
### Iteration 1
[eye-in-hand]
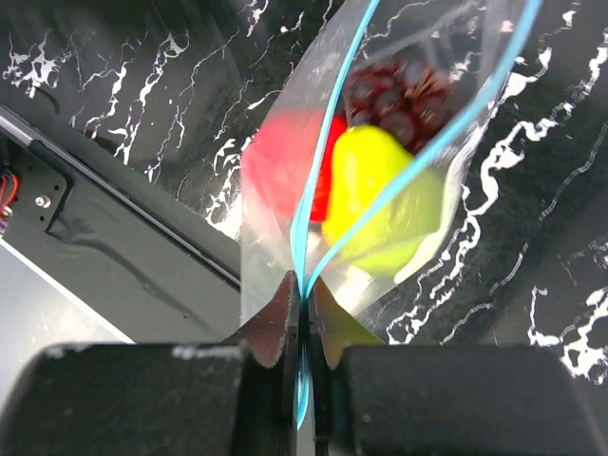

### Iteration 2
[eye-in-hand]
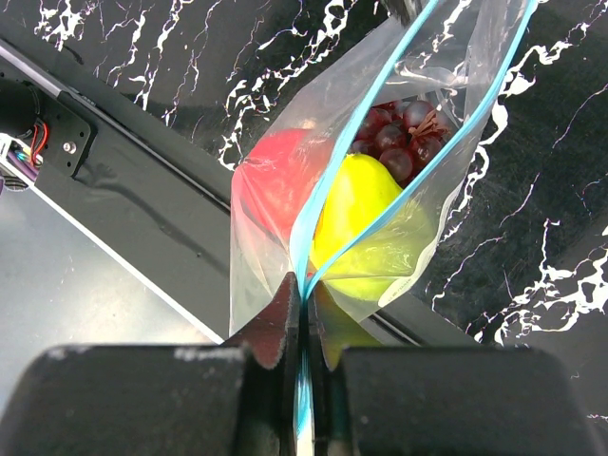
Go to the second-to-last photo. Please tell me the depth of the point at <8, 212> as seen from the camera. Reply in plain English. Looking through the camera, the point at <8, 212> is about 0.422 meters away.
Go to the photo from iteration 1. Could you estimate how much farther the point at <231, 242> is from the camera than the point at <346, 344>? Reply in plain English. The point at <231, 242> is more remote from the camera than the point at <346, 344> by 0.298 meters.
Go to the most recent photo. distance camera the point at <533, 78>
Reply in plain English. The point at <533, 78> has a depth from the camera of 0.303 meters.
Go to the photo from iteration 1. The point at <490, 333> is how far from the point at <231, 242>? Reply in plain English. The point at <231, 242> and the point at <490, 333> are 0.257 meters apart.
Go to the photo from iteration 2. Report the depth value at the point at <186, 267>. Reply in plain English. The z-distance from the camera to the point at <186, 267> is 0.410 meters.
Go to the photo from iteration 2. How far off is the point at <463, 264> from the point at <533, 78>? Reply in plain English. The direct distance between the point at <533, 78> and the point at <463, 264> works out to 0.165 meters.
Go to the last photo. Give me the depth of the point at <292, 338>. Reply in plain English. From the look of it, the point at <292, 338> is 0.084 meters from the camera.
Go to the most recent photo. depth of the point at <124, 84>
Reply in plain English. Seen from the camera, the point at <124, 84> lies at a depth of 0.415 meters.
